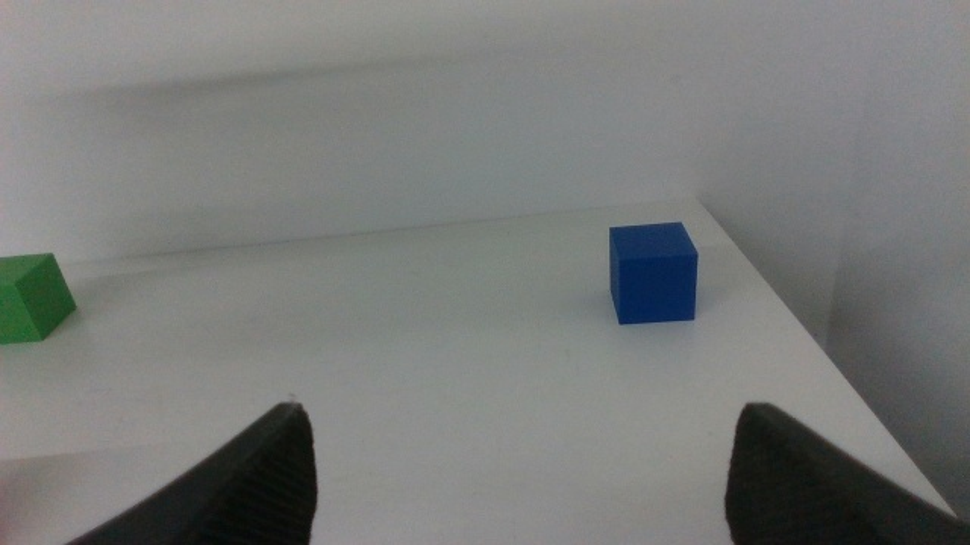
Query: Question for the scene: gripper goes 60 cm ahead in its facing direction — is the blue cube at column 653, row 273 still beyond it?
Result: no
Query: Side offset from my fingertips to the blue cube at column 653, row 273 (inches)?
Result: 4.1 in right, roughly.
